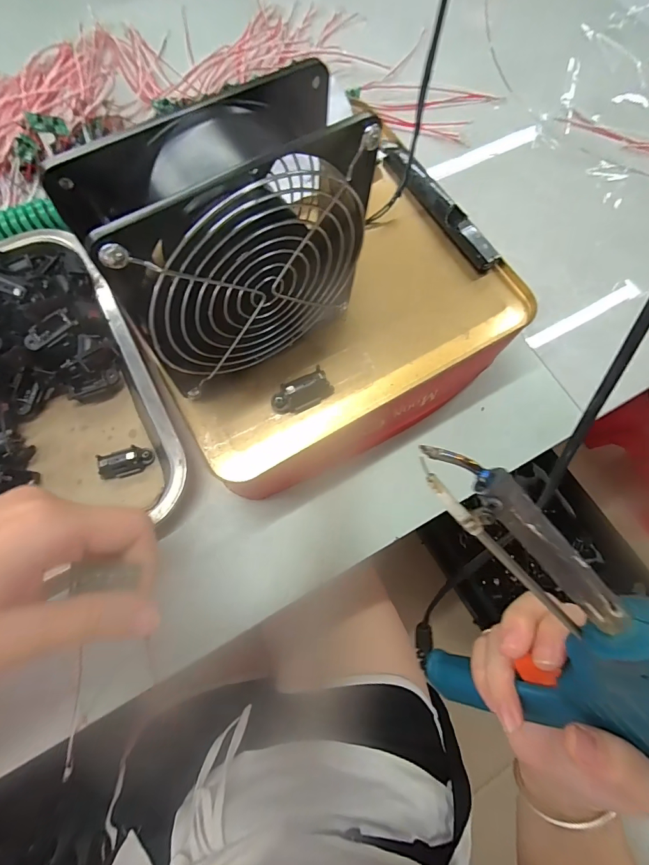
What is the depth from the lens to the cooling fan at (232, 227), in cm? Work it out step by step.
Opposite edges: (97, 268), (381, 125)
Actual size across the view ≈ 15.7 cm
Size in the image = √((381 - 97)² + (268 - 125)²) = 318 px
Focal length ≈ 390 px
Distance = focal length · actual size / size in the image = 390 · 15.7 / 318 = 19.3 cm
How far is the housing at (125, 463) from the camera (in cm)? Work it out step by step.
Opposite edges: (97, 471), (154, 453)
Actual size across the view ≈ 4.2 cm
Size in the image = √((154 - 97)² + (471 - 453)²) = 60 px
Distance = focal length · actual size / size in the image = 390 · 4.2 / 60 = 27.3 cm
